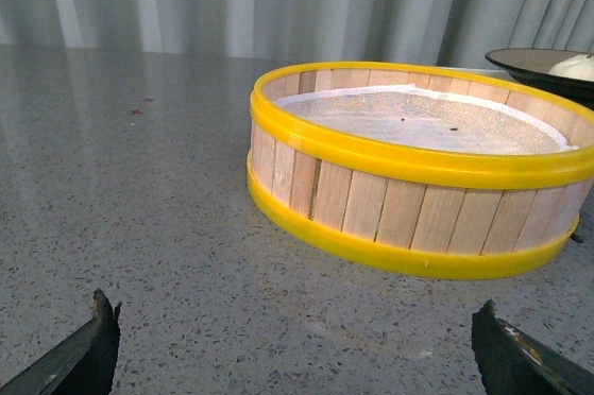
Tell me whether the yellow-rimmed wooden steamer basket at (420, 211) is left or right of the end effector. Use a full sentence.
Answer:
Compared with the jaws, the yellow-rimmed wooden steamer basket at (420, 211) is off to the right.
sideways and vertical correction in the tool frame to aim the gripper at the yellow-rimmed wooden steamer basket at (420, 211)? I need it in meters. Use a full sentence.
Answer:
In the gripper's frame, pointing the fingers straight at the yellow-rimmed wooden steamer basket at (420, 211) calls for a shift of 0.071 meters right and 0.022 meters down.
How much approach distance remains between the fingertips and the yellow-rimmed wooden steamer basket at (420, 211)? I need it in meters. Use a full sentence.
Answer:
The axial distance from the jaws to the yellow-rimmed wooden steamer basket at (420, 211) is 0.104 meters.
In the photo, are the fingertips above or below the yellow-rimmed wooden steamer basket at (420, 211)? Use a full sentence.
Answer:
In the photo, the fingertips are below the yellow-rimmed wooden steamer basket at (420, 211).
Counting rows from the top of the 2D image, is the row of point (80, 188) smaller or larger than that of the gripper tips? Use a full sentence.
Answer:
The row number is smaller for point (80, 188).
